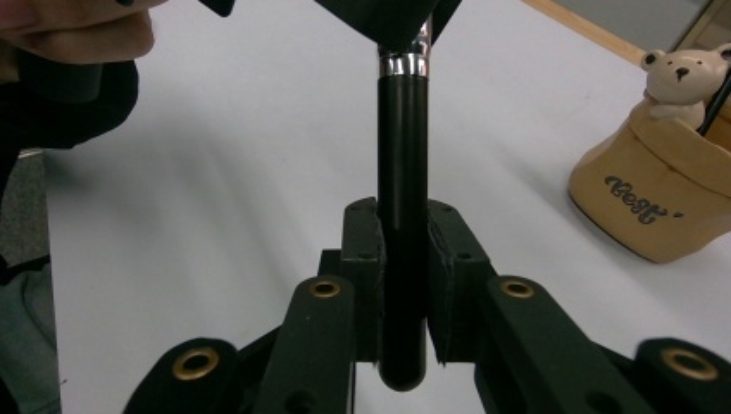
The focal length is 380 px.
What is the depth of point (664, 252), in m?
0.21
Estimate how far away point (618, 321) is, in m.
0.19
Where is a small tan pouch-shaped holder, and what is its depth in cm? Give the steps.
Location: (650, 178)
Endpoints: (623, 242), (695, 133)
Size in pixels = sqrt((695 - 623)**2 + (242 - 133)**2) = 131 px
Physical size ~ 7.0 cm
Depth = focal length * physical size / size in pixels = 380 * 7.0 / 131 = 20.3 cm
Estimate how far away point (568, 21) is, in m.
0.47
